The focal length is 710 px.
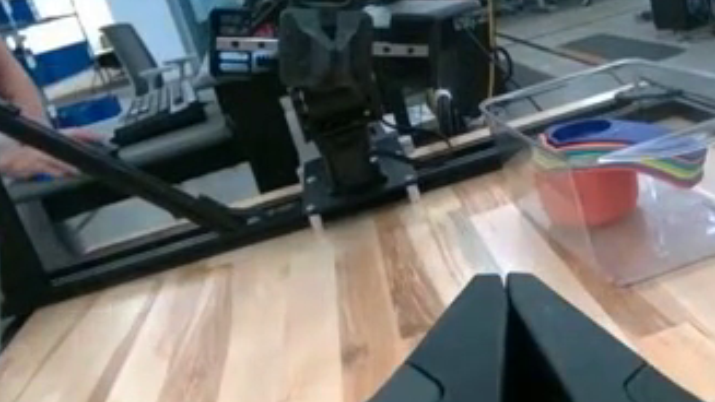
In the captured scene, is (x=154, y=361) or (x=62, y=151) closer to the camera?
(x=154, y=361)

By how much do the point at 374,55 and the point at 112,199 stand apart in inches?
22.10

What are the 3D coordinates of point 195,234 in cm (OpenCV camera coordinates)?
(-17.4, 3.7, 80.7)

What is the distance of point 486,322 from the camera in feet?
0.28

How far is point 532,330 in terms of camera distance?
8.3 cm

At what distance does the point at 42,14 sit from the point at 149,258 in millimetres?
3735

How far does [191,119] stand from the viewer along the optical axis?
108.1 cm

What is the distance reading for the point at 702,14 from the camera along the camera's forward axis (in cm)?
386.5

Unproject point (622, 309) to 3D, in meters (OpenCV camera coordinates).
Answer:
(0.165, 0.067, 0.428)

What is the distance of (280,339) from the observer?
0.53m

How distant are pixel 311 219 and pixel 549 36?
3666mm

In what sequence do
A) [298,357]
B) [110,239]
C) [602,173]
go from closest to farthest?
[602,173]
[298,357]
[110,239]

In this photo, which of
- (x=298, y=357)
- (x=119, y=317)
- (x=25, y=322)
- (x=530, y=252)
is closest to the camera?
(x=298, y=357)

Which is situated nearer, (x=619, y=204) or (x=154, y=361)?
(x=619, y=204)

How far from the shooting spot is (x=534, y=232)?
0.58m

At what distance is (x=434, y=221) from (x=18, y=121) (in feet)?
1.41

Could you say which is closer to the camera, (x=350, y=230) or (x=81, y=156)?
(x=350, y=230)

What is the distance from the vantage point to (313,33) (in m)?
0.55

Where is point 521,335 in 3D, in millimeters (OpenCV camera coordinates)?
(20, 16, 85)

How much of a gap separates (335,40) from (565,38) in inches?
147.88

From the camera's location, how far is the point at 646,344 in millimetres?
393

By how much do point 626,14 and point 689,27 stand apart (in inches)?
15.04

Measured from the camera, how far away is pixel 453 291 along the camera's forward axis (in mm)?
525
